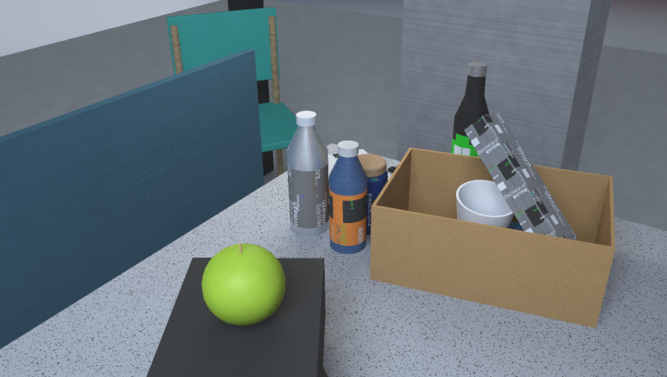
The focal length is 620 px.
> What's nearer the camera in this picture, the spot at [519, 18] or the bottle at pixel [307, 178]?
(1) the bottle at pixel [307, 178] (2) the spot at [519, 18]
1
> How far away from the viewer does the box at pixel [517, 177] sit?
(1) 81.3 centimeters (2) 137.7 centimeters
1
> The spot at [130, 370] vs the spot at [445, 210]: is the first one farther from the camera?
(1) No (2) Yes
1
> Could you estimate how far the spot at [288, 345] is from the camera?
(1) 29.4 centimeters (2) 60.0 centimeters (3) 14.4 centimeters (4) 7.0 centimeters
2
